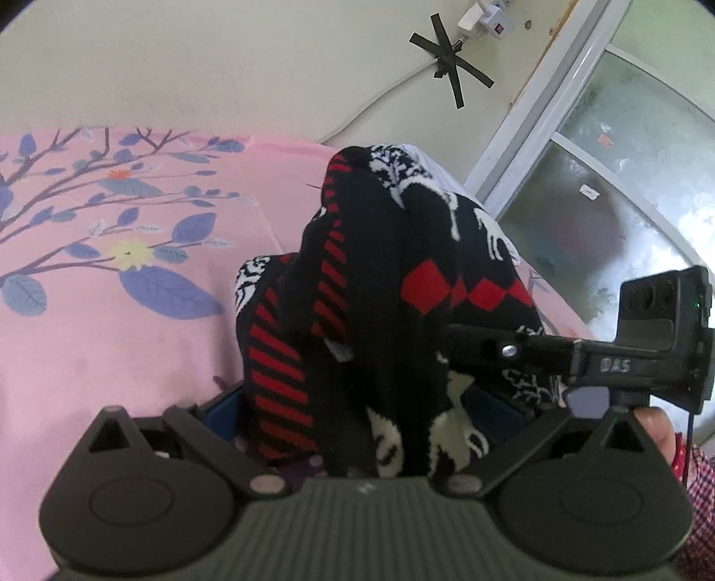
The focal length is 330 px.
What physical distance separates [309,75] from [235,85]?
0.10 meters

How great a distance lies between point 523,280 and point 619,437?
0.43 m

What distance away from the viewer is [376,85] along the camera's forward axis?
422 millimetres

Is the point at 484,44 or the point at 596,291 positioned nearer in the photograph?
the point at 484,44

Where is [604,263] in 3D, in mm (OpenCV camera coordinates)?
(468, -82, 526)

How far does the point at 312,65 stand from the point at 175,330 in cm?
39.1

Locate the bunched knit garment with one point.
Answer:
[380,277]

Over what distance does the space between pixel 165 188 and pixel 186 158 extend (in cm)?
8.8

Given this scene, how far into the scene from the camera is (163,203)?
0.22 meters

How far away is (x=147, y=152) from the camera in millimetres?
280

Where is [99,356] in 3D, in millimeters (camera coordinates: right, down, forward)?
(-130, 25, 118)

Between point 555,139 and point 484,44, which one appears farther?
point 555,139

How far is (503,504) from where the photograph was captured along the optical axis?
0.05 metres

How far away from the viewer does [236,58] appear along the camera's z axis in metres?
0.29

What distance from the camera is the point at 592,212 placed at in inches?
20.77

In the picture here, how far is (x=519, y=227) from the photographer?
2.143 feet

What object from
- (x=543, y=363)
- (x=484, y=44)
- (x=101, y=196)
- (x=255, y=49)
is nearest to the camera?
(x=543, y=363)

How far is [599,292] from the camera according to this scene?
1.772 ft
